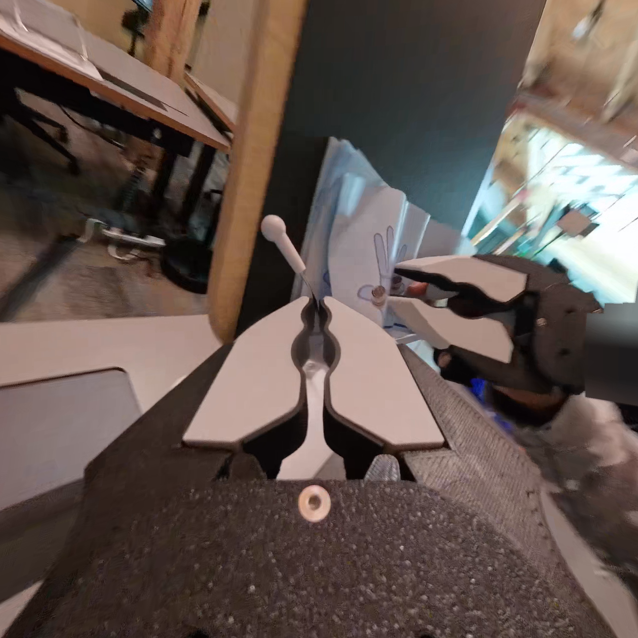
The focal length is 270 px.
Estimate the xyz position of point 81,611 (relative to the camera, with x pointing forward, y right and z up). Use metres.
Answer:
(0.037, -0.033, -0.041)

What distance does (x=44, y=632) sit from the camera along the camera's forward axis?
0.04 metres

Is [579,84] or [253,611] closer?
[253,611]

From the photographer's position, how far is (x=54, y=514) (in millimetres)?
173

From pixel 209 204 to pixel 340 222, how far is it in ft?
8.16

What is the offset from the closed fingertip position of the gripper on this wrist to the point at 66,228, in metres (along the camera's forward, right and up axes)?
(1.098, -1.170, 0.411)

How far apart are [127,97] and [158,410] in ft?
4.36

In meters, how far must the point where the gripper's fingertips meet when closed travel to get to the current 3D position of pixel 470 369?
0.13

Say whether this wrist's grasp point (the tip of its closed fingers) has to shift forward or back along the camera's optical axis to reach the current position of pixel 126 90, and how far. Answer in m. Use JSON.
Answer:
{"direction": "forward", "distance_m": 0.821}

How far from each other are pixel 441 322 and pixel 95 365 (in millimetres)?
303

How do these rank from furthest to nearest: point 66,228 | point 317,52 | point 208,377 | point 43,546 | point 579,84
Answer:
point 579,84 > point 66,228 > point 43,546 > point 317,52 > point 208,377

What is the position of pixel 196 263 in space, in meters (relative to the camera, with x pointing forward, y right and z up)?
(1.519, -0.693, 0.318)

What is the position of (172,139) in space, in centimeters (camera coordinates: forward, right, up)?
(114.4, -62.4, 76.9)

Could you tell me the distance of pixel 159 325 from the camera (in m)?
0.32

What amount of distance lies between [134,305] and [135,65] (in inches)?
45.71

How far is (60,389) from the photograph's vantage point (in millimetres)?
221

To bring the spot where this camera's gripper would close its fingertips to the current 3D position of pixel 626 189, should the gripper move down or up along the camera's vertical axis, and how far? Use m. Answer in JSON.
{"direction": "up", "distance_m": 1.950}

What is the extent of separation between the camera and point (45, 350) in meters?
0.23

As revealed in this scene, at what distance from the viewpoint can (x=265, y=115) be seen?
9.8 centimetres

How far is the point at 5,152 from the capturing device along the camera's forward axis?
134.6 centimetres

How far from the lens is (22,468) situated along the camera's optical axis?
179 millimetres

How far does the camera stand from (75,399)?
22.2 centimetres

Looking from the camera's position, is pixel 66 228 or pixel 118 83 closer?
pixel 118 83

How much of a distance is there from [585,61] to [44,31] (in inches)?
216.67

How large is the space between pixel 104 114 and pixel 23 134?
1.04 m

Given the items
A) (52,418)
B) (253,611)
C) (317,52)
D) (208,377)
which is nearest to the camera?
(253,611)

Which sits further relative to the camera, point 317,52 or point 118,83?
point 118,83
